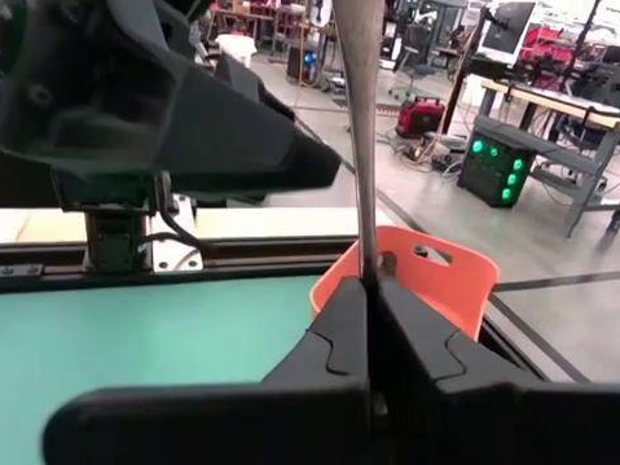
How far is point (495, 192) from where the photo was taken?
3116 millimetres

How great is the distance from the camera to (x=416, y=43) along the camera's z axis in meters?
4.760

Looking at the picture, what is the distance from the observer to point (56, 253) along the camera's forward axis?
1.448ft

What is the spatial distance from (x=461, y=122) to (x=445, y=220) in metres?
1.888

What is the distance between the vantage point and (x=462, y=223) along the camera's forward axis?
2.748 meters

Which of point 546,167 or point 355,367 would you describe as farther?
point 546,167

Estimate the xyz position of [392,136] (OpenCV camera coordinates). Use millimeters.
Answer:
(835, -961, 4213)

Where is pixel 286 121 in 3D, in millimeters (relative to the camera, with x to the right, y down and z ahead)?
(-6, -28, 108)

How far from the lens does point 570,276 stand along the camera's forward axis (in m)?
2.319

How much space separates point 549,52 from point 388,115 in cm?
169.9

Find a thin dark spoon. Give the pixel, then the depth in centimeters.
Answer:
(360,128), 10.9 centimeters

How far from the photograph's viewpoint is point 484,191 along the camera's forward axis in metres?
3.200

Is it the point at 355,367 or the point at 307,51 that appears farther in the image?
the point at 307,51

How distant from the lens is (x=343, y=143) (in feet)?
12.109

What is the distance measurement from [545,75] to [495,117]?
0.489m

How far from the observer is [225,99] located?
0.108 metres

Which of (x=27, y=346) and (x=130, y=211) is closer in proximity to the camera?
(x=27, y=346)

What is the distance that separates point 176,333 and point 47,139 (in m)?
0.299
